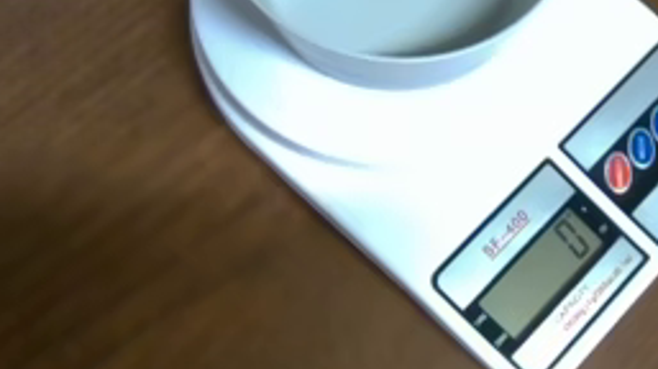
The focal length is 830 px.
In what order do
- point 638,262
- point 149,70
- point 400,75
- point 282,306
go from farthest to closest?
1. point 149,70
2. point 282,306
3. point 638,262
4. point 400,75

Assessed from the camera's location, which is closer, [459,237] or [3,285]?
[459,237]

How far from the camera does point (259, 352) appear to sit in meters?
0.319

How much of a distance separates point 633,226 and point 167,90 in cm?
19.4

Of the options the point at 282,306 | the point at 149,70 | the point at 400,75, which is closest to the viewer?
the point at 400,75

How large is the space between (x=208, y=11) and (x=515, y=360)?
17.0cm

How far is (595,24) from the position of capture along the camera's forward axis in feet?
1.086

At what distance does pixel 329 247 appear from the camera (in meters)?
0.332

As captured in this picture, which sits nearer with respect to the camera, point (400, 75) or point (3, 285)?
point (400, 75)

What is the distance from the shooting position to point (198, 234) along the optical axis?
1.108 ft

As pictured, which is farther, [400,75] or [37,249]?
[37,249]

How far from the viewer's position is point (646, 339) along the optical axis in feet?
1.009

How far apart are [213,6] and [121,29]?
0.200ft

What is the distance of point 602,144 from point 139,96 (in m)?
0.186

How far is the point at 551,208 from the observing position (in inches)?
12.15

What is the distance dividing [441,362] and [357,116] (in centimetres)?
9.7

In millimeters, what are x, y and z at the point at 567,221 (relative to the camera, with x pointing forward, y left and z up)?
(307, -90, -14)

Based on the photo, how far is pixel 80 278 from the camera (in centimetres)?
33.5

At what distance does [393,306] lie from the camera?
0.321m

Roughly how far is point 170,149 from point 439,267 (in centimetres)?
12.0

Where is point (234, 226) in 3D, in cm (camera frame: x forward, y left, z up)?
(33.8, 3.5, -1.7)

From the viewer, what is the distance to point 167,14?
0.372m

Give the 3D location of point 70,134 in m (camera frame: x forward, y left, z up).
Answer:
(0.357, 0.098, 0.018)
